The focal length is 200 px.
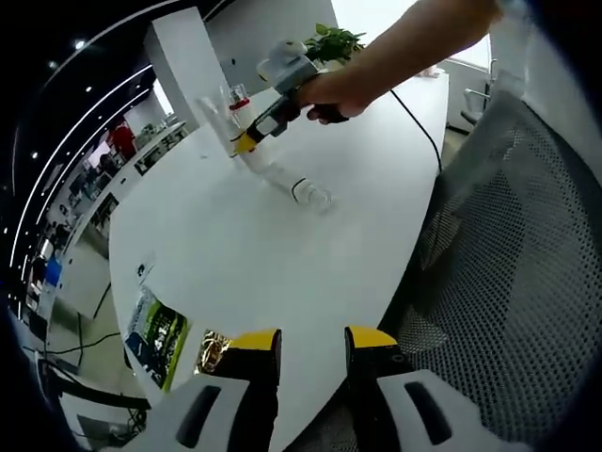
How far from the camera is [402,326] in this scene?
160 millimetres

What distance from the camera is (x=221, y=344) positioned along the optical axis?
17.4cm

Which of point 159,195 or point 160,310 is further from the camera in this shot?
point 159,195

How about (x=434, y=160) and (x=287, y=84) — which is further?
(x=434, y=160)

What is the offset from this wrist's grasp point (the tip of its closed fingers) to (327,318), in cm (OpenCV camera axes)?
(1.8, 2.3, 4.7)

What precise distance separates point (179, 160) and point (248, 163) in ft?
1.625

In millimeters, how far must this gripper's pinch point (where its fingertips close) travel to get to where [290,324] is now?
62

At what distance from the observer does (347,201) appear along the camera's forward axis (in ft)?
0.822

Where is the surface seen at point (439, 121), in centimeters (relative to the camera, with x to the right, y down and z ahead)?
(31.7, -28.8, 34.7)

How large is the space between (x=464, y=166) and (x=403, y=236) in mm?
129

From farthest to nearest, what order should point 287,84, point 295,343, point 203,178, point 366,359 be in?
point 203,178 → point 287,84 → point 295,343 → point 366,359

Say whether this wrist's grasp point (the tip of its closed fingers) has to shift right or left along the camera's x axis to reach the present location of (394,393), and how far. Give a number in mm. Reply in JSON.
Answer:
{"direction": "right", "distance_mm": 32}

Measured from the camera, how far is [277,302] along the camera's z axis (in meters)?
0.192

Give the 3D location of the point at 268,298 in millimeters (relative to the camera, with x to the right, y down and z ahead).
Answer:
(-43, 62, 197)

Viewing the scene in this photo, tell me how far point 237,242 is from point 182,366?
0.181m

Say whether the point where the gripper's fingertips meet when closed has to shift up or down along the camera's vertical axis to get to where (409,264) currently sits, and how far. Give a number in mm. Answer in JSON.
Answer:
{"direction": "up", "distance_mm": 24}

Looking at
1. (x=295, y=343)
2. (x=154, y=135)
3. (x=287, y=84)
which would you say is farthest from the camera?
(x=154, y=135)

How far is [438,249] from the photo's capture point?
0.184 m

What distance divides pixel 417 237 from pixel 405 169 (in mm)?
126

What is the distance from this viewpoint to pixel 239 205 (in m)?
0.300

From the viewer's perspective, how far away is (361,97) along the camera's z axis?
0.202 meters

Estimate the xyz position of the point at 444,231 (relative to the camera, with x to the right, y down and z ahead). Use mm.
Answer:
(151, -8, 188)

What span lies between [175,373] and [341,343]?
205mm

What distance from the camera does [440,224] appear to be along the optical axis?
19.8cm

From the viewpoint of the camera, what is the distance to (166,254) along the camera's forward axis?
28.3 cm

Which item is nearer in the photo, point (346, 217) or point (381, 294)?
point (381, 294)

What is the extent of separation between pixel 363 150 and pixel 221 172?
0.300 meters
